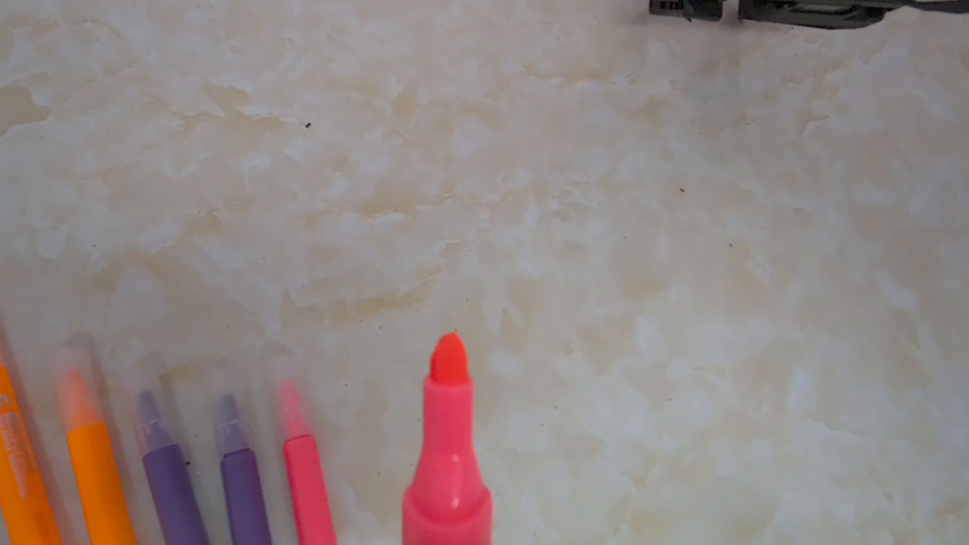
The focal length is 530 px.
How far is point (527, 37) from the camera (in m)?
0.332
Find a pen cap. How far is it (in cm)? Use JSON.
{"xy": [281, 363], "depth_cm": 25.5}
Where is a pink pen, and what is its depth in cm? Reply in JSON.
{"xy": [302, 458], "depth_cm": 23.2}
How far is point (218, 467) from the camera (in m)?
0.237
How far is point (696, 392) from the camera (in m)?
0.270
